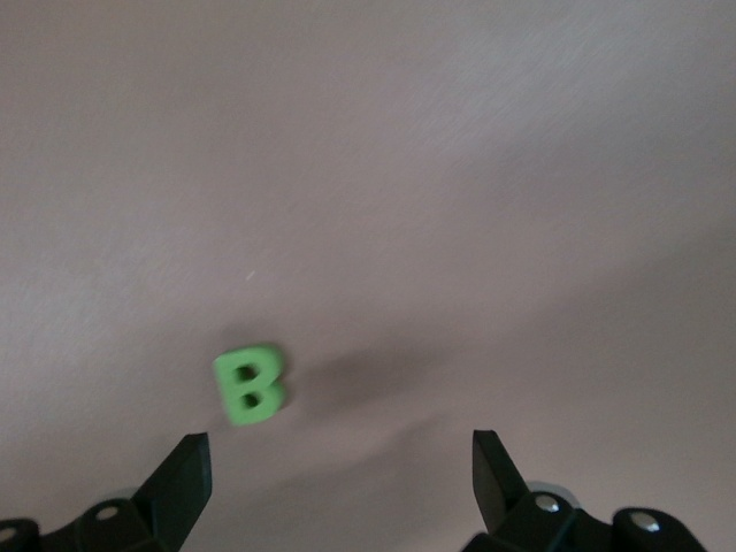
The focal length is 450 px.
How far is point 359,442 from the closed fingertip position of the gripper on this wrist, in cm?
3.4

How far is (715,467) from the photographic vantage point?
192 mm

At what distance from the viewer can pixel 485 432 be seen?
0.469 ft

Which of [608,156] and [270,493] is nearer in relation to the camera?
[608,156]

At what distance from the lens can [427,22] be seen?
17.5 centimetres

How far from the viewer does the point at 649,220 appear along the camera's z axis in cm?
18.1

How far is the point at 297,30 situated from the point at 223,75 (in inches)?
1.36

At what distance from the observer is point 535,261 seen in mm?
184

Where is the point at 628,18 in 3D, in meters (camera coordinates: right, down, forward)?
(0.101, -0.101, 0.173)

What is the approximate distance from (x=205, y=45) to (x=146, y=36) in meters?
0.024

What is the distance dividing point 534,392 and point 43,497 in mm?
226

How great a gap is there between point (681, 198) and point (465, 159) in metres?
0.090

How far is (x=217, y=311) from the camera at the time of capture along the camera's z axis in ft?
0.624

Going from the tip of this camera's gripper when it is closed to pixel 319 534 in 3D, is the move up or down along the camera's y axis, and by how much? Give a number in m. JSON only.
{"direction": "down", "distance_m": 0.057}

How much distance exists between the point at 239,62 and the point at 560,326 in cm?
17.1

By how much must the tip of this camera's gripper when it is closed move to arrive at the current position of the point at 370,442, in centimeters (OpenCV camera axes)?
(1.1, 1.2, 3.1)

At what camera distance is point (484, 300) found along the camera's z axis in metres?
0.186

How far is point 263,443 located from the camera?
19.7 centimetres

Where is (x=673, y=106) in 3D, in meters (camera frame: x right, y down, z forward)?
(0.121, -0.068, 0.176)

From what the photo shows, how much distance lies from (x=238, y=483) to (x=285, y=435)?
0.032 meters

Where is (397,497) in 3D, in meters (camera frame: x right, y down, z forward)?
(0.012, 0.098, 0.197)

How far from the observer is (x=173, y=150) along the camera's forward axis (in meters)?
0.183

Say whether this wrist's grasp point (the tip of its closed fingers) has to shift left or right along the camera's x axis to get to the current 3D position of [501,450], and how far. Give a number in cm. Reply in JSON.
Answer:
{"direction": "right", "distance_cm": 5.0}
